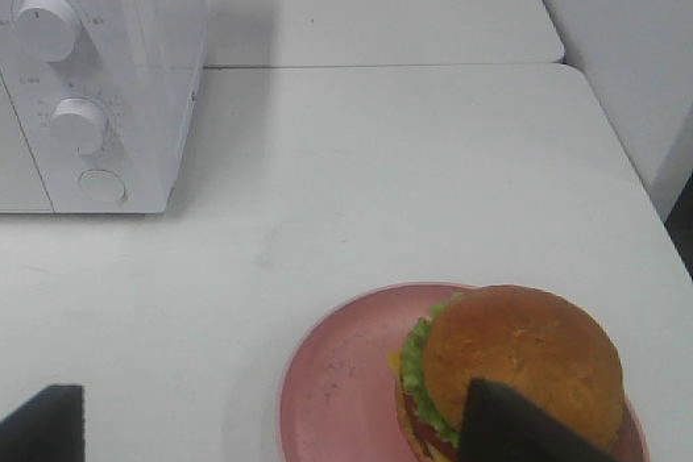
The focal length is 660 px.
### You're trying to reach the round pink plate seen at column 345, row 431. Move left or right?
Right

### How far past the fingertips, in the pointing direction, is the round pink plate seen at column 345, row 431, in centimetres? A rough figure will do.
25 centimetres

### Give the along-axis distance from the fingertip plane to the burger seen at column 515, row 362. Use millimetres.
182 millimetres

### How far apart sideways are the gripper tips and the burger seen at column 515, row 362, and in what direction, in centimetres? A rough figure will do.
12 centimetres to the right

